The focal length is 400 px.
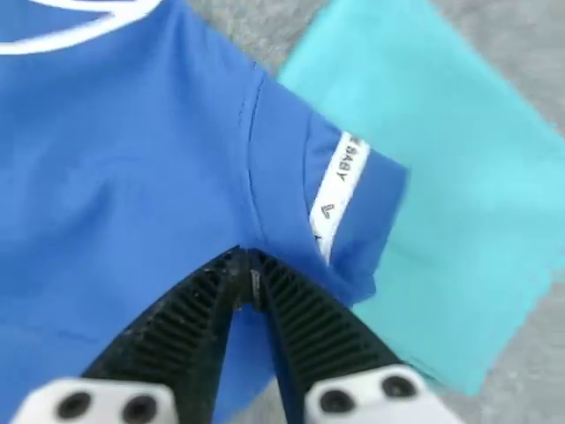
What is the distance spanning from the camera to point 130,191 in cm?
14.1

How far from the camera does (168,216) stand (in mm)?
145

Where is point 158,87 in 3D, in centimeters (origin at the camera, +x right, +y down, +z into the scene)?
(-4.1, -4.1, 13.8)

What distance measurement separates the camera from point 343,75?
0.535 ft

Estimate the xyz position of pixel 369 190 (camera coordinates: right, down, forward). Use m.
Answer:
(0.036, -0.007, 0.157)

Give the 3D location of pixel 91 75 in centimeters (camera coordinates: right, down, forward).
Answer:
(-6.1, -4.3, 13.2)

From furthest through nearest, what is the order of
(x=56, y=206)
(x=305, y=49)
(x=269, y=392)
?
(x=269, y=392)
(x=305, y=49)
(x=56, y=206)

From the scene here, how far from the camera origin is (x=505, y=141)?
0.183 metres

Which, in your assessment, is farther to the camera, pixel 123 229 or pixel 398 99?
pixel 398 99

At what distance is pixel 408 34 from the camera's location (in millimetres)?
165

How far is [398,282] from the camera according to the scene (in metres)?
0.182

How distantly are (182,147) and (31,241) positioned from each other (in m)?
0.060

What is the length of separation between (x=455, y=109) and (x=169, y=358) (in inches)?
6.08

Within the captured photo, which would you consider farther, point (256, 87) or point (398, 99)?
point (398, 99)

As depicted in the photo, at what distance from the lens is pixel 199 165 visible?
144 mm

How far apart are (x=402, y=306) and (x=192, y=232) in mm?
101

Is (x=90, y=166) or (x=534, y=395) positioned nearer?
(x=90, y=166)

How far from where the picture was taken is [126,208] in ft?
0.465

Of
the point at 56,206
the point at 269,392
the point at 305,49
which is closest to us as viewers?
the point at 56,206

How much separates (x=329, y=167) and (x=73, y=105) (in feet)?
0.299

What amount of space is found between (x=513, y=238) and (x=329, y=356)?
0.142 m

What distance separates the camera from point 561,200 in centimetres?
18.8

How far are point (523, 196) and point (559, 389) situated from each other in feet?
0.555
